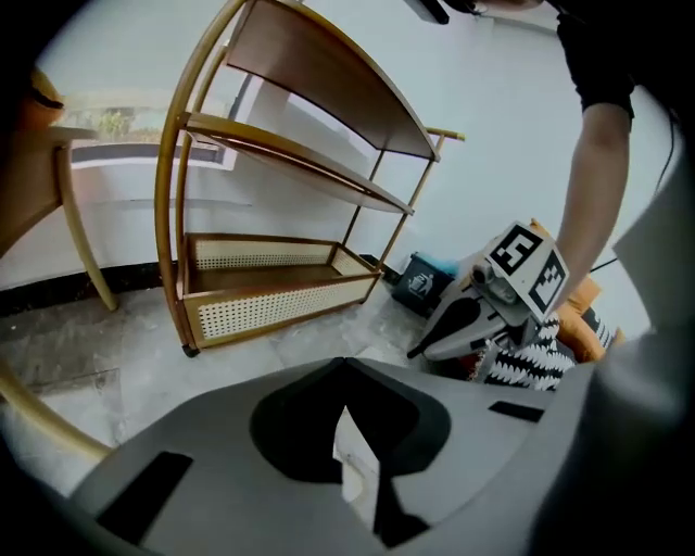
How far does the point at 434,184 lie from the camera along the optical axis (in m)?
0.895

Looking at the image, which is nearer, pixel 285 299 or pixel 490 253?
pixel 490 253

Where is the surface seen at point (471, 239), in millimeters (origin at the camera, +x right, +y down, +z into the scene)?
(782, -236, 850)

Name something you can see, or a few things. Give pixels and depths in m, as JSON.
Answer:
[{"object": "rattan bottom shelf", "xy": [272, 286], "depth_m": 0.343}]

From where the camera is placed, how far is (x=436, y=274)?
2.651 ft

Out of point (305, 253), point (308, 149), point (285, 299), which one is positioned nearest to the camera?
point (308, 149)

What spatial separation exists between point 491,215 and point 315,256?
3.457ft

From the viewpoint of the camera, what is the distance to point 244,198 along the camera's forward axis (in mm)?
441

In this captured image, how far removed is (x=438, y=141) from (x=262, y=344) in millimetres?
888

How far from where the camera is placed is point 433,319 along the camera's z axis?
205 mm

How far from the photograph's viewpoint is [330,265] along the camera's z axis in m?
0.872

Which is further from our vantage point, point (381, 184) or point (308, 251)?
point (381, 184)

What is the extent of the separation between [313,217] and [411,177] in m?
0.718

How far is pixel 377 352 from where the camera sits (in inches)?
21.46

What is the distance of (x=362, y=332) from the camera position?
610 mm

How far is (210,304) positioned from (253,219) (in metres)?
0.362

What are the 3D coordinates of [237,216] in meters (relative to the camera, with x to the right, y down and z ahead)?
(-0.351, -0.200, 0.463)

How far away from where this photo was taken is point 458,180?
814 millimetres
